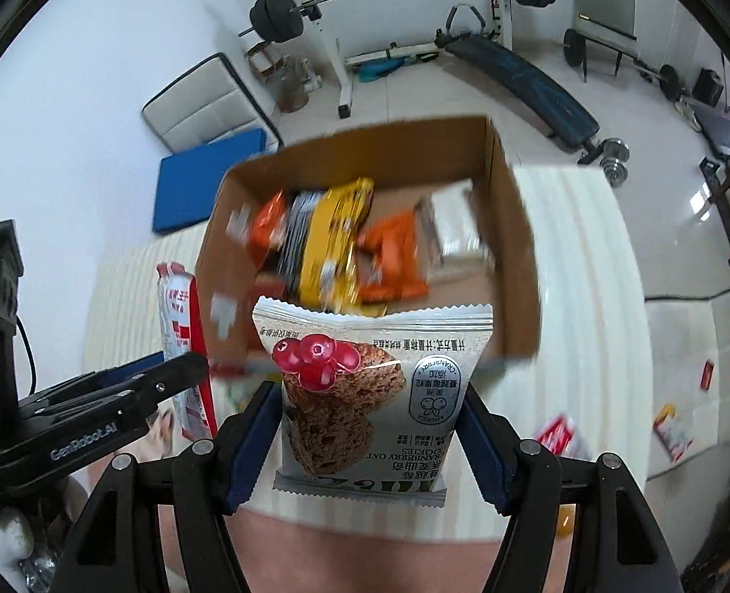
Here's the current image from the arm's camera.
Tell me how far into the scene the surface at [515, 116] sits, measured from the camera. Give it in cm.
115.6
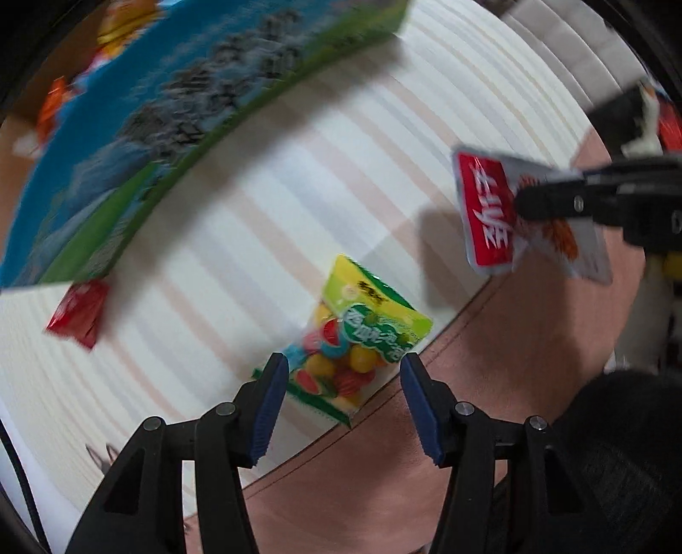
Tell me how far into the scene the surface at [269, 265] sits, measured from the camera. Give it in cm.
18.7
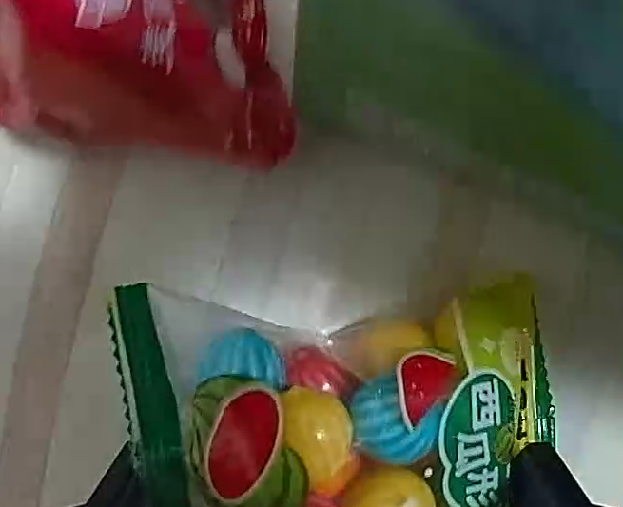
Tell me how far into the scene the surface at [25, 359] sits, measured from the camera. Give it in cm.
13.1
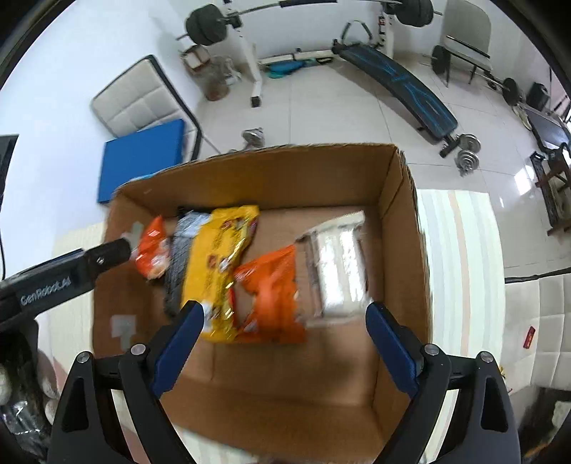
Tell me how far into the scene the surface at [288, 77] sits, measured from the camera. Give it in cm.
133.2
